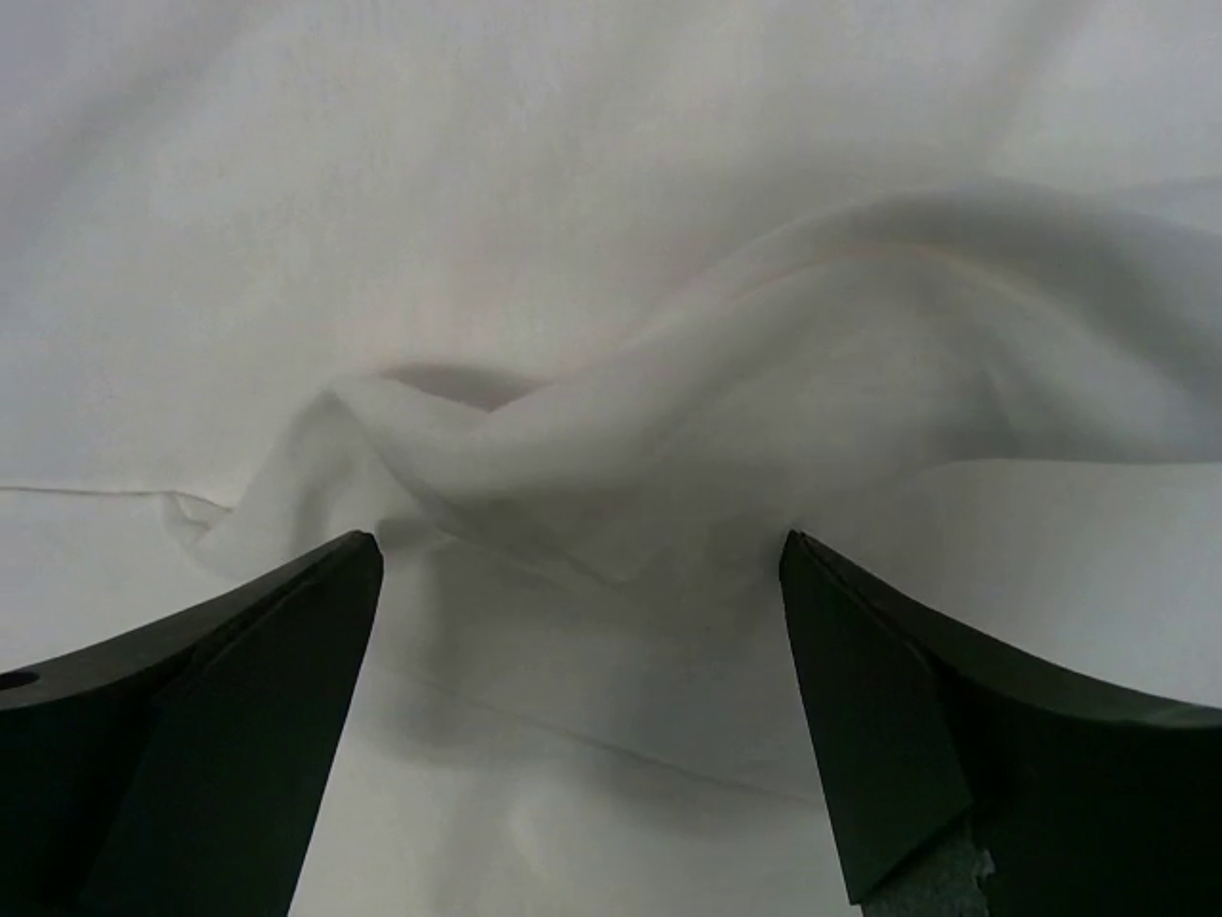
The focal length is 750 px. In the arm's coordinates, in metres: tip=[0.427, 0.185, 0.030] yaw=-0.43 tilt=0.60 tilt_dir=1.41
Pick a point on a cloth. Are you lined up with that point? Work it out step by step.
Cloth: at (575, 300)
Spot straight below the gripper: (588, 537)
Offset right in the picture ≈ -0.003 m
Offset up in the picture ≈ 0.048 m
Picture right, in the arm's axes = (cos(yaw), sin(yaw)) = (cos(-0.43), sin(-0.43)) = (0.909, -0.417)
Picture up, in the arm's axes = (-sin(yaw), cos(yaw)) = (0.417, 0.909)
Move = offset right × picture right + offset up × picture up = -0.003 × (0.909, -0.417) + 0.048 × (0.417, 0.909) = (0.017, 0.045) m
New position = tip + move = (0.427, 0.185) + (0.017, 0.045) = (0.444, 0.230) m
Length of the move = √(0.017² + 0.045²) = 0.048 m
Lined up (within 0.02 m)? 0.048 ≥ 0.02, so no
